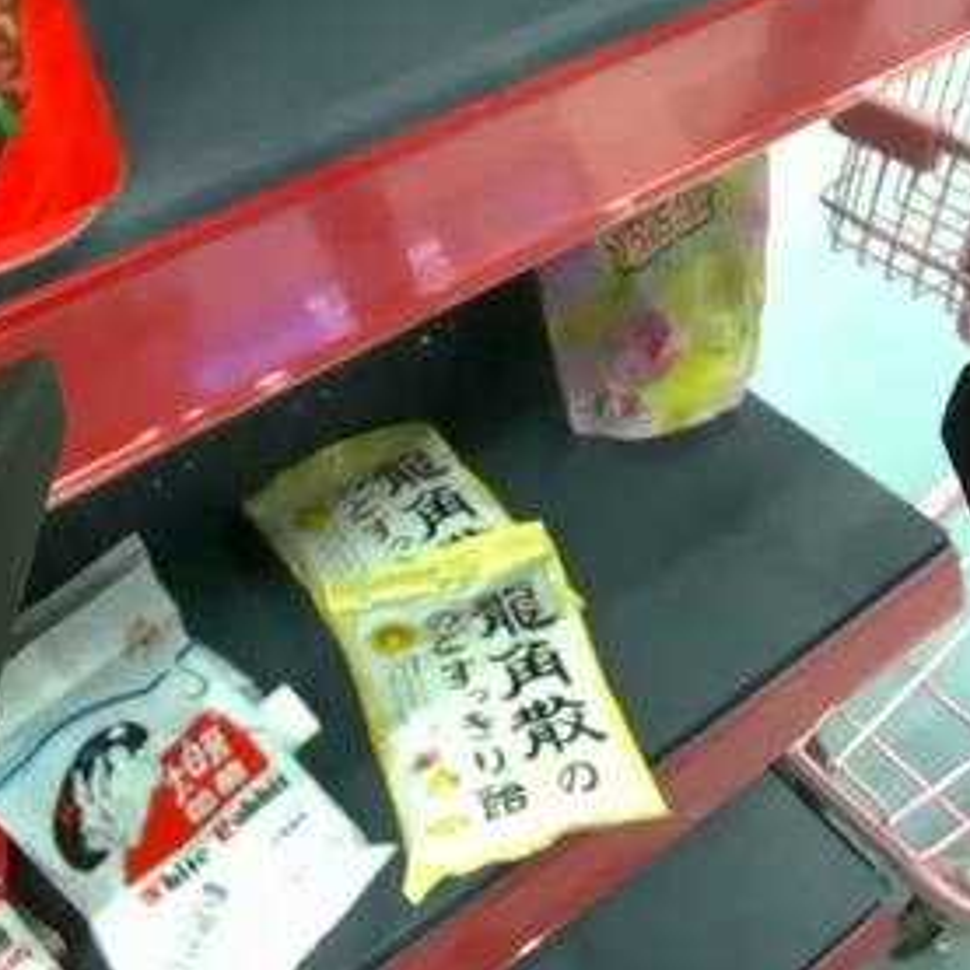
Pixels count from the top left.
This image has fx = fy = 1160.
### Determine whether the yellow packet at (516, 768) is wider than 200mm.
Nope

